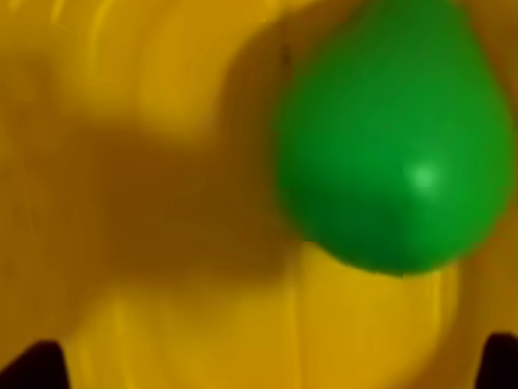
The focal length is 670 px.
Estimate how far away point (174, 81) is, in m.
0.193
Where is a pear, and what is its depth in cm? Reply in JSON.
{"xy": [395, 127], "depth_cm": 14.1}
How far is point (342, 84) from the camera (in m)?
0.145
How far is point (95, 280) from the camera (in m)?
0.206
